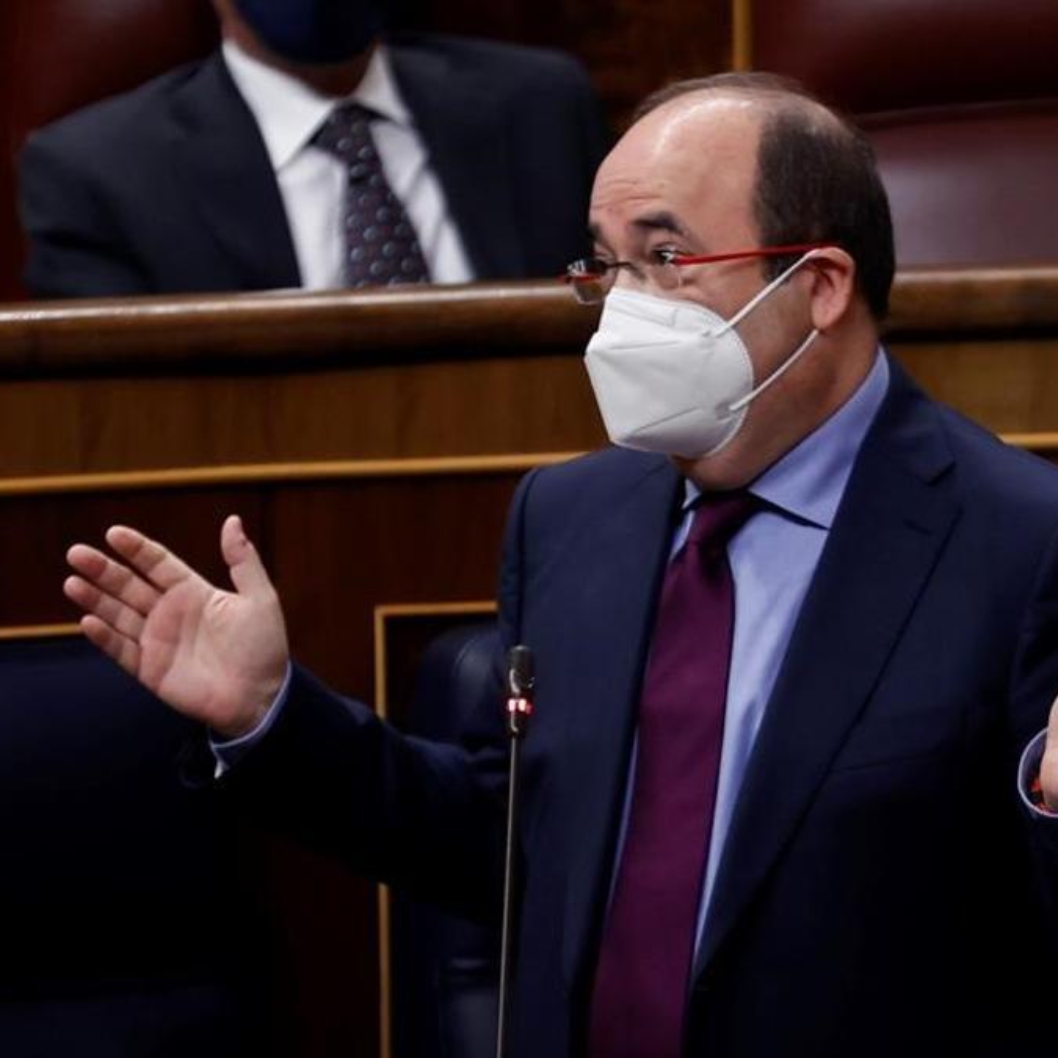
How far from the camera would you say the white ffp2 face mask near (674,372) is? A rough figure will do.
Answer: 2.8 m or so.
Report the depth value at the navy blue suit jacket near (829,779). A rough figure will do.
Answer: 2.7 m, roughly.
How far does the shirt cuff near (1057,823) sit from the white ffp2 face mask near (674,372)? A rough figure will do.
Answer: Just about 0.4 m.
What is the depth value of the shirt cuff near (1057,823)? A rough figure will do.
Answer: 2.6 m from the camera.
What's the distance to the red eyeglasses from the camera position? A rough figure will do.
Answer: The red eyeglasses sits about 2.8 m away.
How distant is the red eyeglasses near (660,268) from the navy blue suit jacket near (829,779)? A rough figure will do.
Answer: Just about 0.3 m.
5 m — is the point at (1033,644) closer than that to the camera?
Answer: Yes
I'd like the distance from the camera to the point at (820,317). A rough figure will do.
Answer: I'd estimate 2.8 m.
